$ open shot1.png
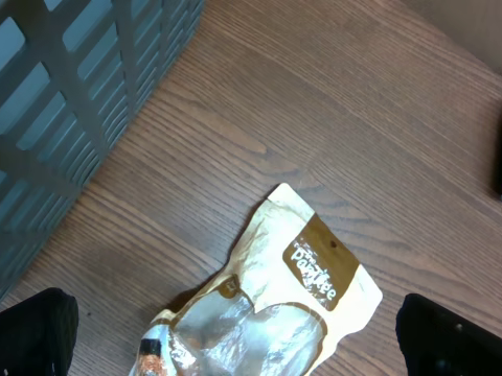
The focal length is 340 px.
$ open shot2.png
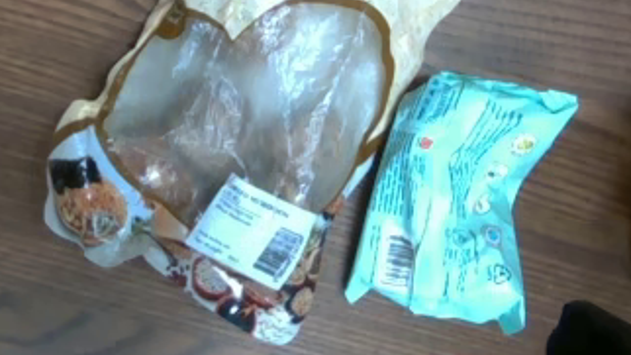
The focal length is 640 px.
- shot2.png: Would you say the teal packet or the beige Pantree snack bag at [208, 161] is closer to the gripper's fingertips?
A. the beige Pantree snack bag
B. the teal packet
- A. the beige Pantree snack bag
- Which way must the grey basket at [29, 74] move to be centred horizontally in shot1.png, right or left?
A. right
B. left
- A. right
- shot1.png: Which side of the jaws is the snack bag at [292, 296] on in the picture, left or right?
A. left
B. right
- B. right
